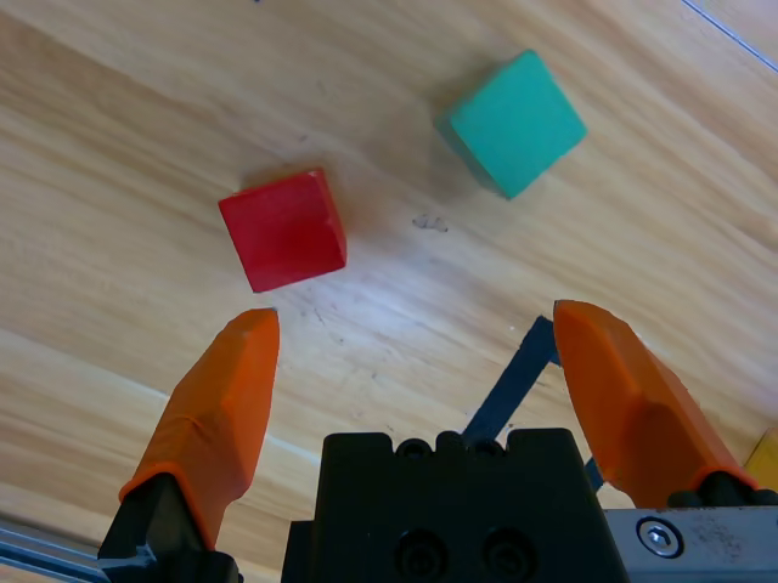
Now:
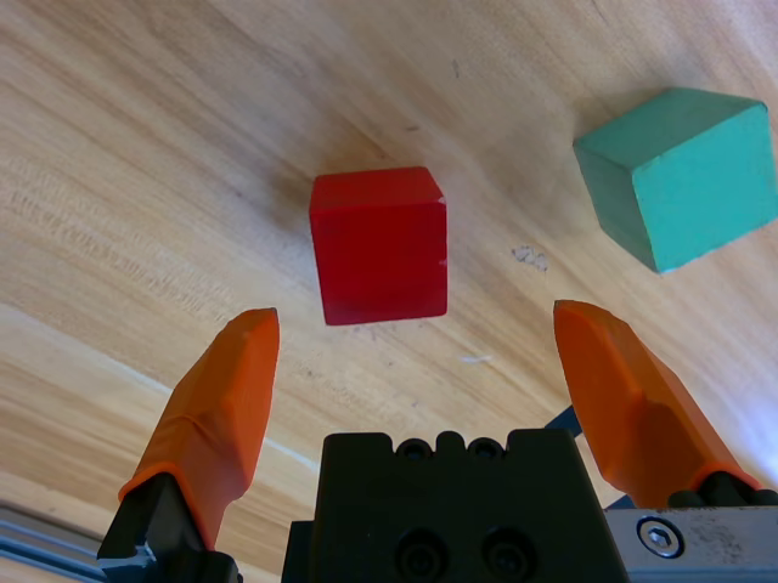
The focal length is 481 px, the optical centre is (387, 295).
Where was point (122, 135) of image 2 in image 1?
[93, 188]
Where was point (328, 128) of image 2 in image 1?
[240, 151]
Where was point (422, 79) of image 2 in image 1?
[300, 100]
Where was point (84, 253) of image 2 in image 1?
[79, 286]
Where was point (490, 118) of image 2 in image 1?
[361, 118]
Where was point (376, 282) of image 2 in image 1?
[282, 249]
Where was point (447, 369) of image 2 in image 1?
[392, 337]
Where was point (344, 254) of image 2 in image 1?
[252, 231]
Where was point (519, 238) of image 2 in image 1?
[415, 208]
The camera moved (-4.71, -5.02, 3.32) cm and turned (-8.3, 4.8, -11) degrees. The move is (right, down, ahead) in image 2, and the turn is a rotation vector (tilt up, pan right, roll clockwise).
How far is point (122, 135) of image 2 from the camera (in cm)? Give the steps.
Match in image 1: (93, 188)
Lens distortion: small
Corrected for the turn = (93, 188) rotated by (8.3, -4.8, 11) degrees = (53, 38)
Shift in y = 38 − 135 = -97 px
Pixels from centre = 38 − 295 = -257 px
Depth = (focal length × move down − pixels from centre × move ahead) / shift = (481 × (-5.02) − (-257) × 3.32) / (-97) = (-2414.62 − (-853.24)) / (-97) = -1561.38 / (-97) = 16.1 cm
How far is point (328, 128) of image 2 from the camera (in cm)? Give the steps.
Match in image 1: (240, 151)
Lens distortion: small
Corrected for the turn = (240, 151) rotated by (8.3, -4.8, 11) degrees = (225, 33)
Shift in x = 225 − 328 = -103 px
Pixels from centre = 225 − 387 = -162 px
Depth = (focal length × move right − pixels from centre × move ahead) / shift = (481 × (-4.71) − (-162) × 3.32) / (-103) = (-2265.51 − (-537.84)) / (-103) = -1727.67 / (-103) = 16.8 cm
